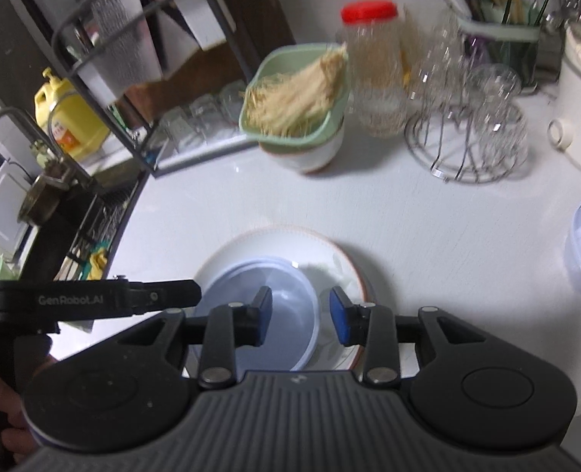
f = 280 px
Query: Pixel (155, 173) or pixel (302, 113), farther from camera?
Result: Pixel (155, 173).
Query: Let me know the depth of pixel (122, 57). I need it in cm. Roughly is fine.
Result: 31cm.
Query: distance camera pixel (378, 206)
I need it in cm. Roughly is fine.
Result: 32cm.
